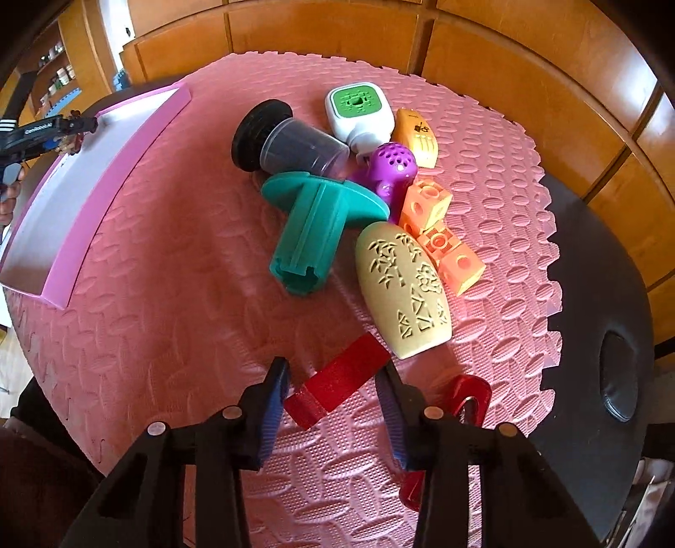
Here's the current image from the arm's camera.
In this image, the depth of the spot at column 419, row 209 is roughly 137 millimetres.
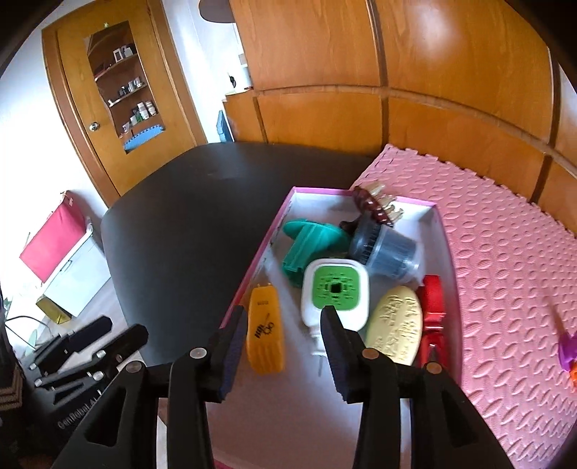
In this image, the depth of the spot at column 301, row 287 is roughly 209 millimetres.
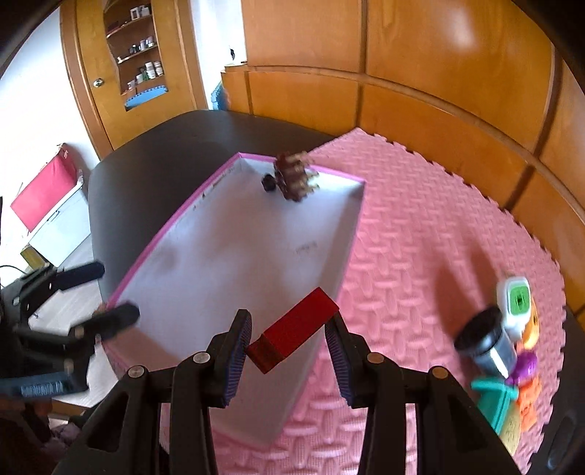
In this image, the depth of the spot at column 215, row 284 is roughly 211 millimetres.
